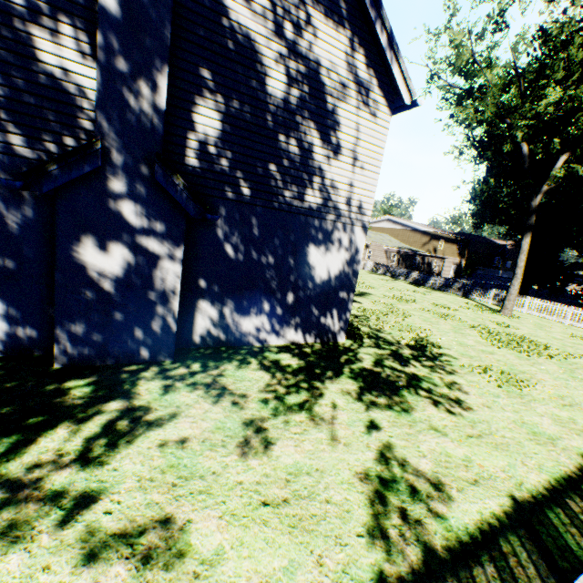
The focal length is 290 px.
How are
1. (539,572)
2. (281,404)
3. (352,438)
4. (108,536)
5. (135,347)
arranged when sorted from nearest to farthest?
(108,536), (539,572), (352,438), (281,404), (135,347)

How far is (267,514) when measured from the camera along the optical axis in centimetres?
319

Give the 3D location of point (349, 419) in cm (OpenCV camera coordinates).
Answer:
(102, 226, 515)

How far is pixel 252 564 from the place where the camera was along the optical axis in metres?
2.70

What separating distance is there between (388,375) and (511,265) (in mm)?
86615

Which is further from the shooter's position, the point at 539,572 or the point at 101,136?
the point at 101,136

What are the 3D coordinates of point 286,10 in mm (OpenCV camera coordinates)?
(-105, -5879, 6098)

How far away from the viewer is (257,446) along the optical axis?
4152 mm

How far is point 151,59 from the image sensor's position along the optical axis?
15.8ft

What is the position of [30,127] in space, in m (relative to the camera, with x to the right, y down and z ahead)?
(-4.28, -2.68, 4.78)

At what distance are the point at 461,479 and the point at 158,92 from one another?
25.3 feet

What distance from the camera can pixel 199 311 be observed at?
6.82 m

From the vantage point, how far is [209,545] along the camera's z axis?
9.17ft

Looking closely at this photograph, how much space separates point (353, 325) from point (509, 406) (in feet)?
17.2

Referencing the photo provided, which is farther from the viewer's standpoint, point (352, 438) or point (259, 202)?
point (259, 202)

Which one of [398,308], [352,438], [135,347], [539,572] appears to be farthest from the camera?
[398,308]

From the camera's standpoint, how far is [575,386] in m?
8.55

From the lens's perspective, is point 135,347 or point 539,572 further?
point 135,347

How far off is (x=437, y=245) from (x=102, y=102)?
168 feet

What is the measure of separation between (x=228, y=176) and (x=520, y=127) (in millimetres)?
18705

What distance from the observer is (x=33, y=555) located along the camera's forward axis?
2494 mm

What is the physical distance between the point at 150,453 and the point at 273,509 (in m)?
1.72

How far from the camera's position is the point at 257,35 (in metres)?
5.96
